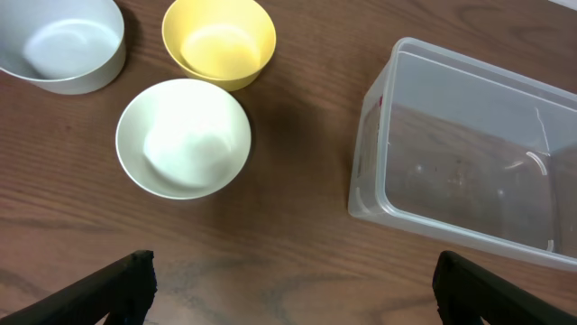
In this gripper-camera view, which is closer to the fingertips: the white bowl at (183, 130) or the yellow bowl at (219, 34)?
the white bowl
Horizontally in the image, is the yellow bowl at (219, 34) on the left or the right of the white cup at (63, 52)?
right
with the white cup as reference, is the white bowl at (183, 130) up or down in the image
down
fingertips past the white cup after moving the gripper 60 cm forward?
yes
